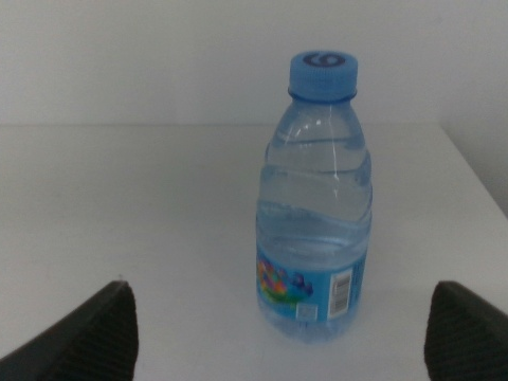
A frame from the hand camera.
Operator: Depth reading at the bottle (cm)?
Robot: ~24.9 cm.
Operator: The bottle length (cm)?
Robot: ~16.9 cm.
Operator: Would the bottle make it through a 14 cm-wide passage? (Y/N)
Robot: Y.
